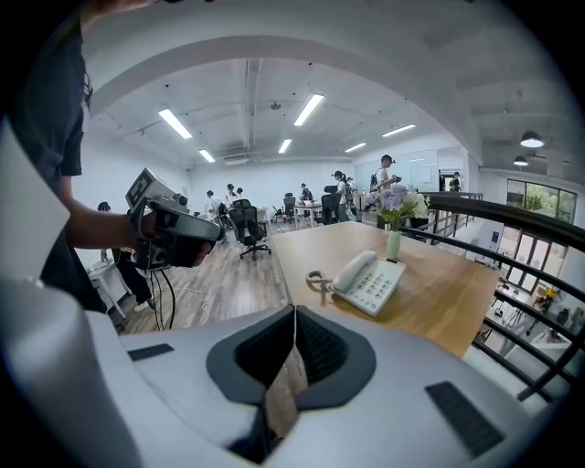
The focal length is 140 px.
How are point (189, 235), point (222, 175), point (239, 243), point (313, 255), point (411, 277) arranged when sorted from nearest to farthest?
point (189, 235) < point (411, 277) < point (313, 255) < point (239, 243) < point (222, 175)

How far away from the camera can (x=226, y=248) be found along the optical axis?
347.9 cm

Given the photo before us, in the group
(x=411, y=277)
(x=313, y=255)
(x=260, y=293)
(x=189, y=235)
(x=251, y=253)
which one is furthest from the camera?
(x=251, y=253)

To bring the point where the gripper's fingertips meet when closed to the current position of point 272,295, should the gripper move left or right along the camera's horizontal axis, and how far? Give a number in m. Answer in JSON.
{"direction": "left", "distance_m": 0.255}

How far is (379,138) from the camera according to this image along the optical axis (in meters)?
4.189

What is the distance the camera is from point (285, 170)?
5.271m

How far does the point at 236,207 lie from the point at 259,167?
3.631 metres

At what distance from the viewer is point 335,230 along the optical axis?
1064 millimetres

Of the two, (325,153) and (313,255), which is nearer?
(313,255)

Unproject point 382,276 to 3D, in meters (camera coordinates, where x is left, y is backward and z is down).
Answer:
(-0.265, -0.370, 0.118)

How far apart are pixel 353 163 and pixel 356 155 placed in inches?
14.86

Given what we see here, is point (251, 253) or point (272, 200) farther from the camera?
point (272, 200)

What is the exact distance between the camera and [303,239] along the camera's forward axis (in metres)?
0.952

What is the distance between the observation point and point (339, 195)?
290.7 centimetres

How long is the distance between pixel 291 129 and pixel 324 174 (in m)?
2.360

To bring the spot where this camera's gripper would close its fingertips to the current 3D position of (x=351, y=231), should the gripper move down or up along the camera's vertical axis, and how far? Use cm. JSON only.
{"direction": "up", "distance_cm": 9.5}

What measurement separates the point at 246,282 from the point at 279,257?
139.6cm

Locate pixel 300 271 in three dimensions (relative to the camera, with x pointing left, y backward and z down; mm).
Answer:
(-22, -571, 146)

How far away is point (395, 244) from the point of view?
0.513 meters

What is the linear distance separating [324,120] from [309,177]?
2337 mm

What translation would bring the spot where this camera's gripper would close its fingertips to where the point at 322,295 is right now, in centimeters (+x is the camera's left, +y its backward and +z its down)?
(-9.3, -30.9, 13.2)

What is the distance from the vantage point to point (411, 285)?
365 mm

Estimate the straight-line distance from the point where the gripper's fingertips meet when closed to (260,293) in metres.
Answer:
1.692

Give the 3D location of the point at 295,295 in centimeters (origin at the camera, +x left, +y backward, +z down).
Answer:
(-0.3, -43.4, 19.1)

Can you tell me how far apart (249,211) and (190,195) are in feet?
14.040

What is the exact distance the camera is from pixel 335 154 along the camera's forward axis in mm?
5395

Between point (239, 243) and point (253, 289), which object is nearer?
point (253, 289)
